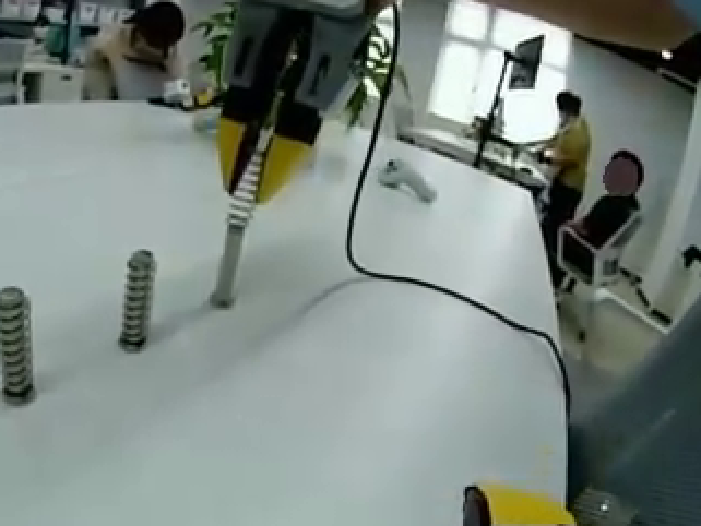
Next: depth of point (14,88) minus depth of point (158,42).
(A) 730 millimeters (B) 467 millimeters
(A) 730 millimeters
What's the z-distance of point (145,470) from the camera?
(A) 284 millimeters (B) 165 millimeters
(B) 165 millimeters
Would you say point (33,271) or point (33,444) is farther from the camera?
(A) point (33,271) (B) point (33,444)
(A) point (33,271)
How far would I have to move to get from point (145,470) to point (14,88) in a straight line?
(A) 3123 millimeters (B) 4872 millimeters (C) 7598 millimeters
(A) 3123 millimeters
